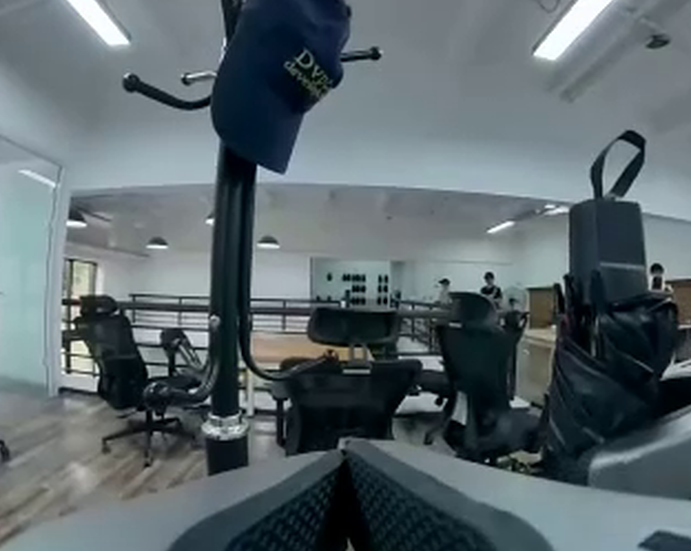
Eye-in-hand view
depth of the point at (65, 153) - 283 cm.
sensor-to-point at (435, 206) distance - 408 cm.
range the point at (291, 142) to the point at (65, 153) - 396 cm.
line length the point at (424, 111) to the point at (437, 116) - 14 cm.
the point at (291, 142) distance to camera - 37 cm.
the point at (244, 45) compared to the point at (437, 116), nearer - The point at (244, 45).
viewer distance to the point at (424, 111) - 301 cm.
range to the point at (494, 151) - 306 cm.
